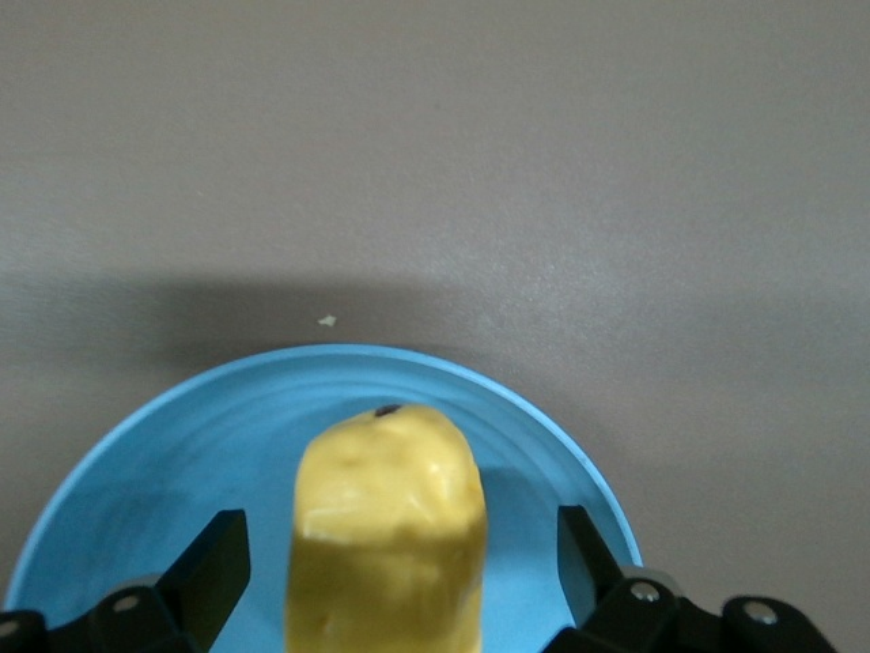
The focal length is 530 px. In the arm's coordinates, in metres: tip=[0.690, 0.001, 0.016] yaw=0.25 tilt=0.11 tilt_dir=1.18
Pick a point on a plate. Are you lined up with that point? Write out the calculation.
Plate: pixel (219, 442)
Spot straight below the gripper: (403, 520)
Offset right in the image ≈ -0.059 m
Offset up in the image ≈ 0.023 m
Image right, in the arm's axes = (cos(yaw), sin(yaw)) = (cos(0.25), sin(0.25)) = (0.969, 0.247)
Image up, in the arm's axes = (-sin(yaw), cos(yaw)) = (-0.247, 0.969)
Move = offset right · image right + offset up · image up = -0.059 · (0.969, 0.247) + 0.023 · (-0.247, 0.969) = (-0.063, 0.008) m
Goal = tip + move = (0.690, 0.001) + (-0.063, 0.008) = (0.627, 0.009) m
Distance to move = √((-0.063)² + 0.008²) = 0.064 m
Lined up (within 0.02 m)? 0.064 ≥ 0.02, so no
